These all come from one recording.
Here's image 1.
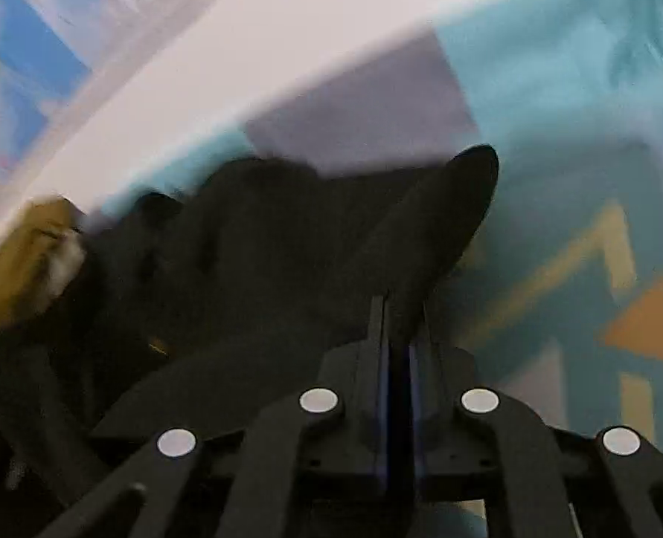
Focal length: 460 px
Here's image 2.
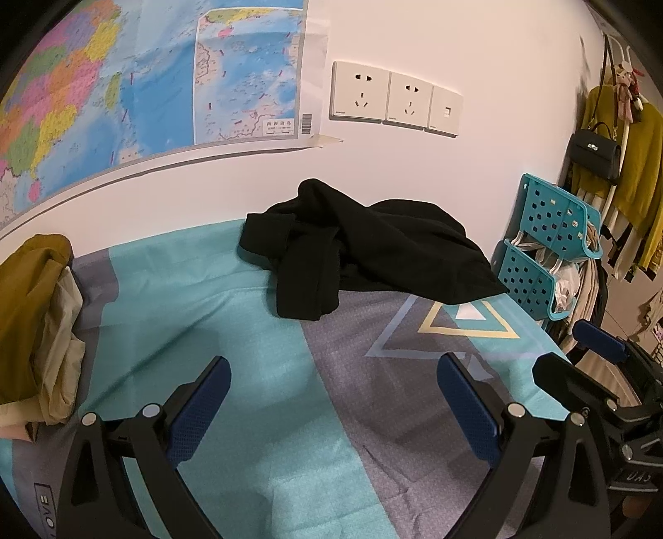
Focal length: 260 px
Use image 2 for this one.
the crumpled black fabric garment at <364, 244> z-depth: 283 millimetres
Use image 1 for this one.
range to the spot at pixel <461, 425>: 78 millimetres
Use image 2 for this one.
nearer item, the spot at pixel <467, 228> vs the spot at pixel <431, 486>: The spot at pixel <431, 486>
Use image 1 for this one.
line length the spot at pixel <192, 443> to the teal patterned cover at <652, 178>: 179 millimetres
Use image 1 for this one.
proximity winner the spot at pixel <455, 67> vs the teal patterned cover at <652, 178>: The teal patterned cover at <652, 178>
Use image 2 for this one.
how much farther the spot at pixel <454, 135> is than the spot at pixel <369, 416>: 177 millimetres
